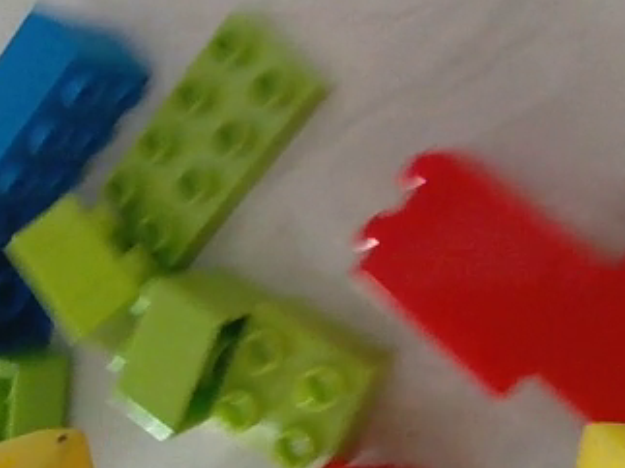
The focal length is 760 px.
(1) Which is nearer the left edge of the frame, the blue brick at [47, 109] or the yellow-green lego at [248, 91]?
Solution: The blue brick.
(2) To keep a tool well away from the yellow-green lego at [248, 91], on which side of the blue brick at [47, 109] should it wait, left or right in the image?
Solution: Left.
